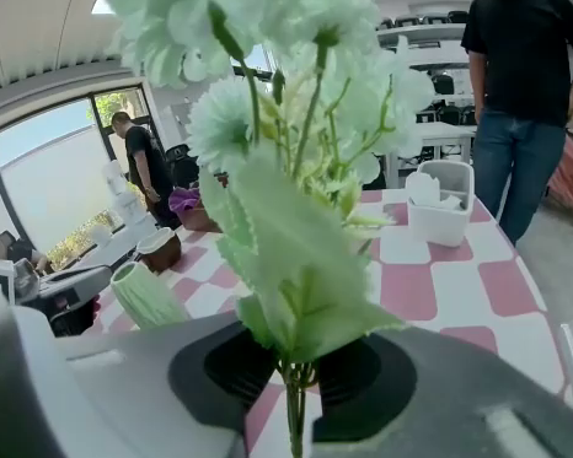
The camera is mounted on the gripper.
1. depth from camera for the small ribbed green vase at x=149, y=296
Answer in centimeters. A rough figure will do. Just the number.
16
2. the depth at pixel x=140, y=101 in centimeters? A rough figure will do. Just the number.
234
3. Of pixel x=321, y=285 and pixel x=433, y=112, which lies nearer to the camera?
pixel x=321, y=285
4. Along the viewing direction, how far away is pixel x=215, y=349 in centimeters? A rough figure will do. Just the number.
6
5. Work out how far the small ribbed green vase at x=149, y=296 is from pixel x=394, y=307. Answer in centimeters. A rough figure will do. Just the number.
25
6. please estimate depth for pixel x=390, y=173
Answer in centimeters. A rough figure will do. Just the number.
110
